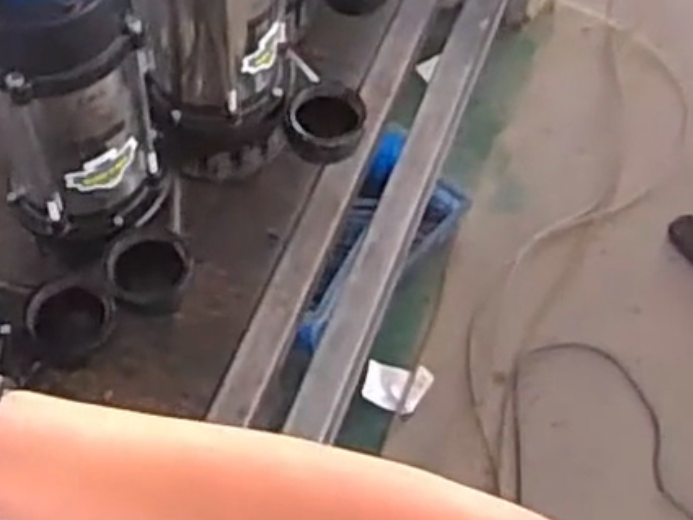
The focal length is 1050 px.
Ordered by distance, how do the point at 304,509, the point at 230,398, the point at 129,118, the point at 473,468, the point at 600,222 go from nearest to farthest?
the point at 304,509 → the point at 129,118 → the point at 230,398 → the point at 473,468 → the point at 600,222

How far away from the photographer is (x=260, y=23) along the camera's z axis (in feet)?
2.948

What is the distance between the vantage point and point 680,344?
1886 mm

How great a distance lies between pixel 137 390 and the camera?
938mm

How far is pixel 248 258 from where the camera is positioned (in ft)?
3.351

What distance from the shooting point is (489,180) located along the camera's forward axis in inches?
79.12

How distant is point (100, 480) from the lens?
0.448 metres

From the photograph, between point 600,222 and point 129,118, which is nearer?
point 129,118

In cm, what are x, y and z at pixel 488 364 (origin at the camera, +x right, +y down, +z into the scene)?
(24.8, 18.3, 187.5)

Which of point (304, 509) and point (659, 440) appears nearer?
point (304, 509)

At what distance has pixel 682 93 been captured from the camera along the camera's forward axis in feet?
7.030

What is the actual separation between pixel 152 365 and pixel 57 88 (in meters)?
0.294

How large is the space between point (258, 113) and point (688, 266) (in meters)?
1.262

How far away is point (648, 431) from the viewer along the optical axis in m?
1.827

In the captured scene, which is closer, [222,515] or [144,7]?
[222,515]

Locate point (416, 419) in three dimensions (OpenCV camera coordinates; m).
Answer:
(0.116, 0.268, 1.785)

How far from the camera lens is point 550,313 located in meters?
1.933

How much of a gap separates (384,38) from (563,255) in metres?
0.950

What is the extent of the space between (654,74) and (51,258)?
156.4 centimetres

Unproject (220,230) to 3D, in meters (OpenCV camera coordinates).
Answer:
(-0.124, -0.029, 1.021)

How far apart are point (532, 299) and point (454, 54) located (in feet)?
2.834

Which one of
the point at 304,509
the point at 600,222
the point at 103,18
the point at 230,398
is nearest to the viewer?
the point at 304,509

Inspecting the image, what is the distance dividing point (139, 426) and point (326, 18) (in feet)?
2.520
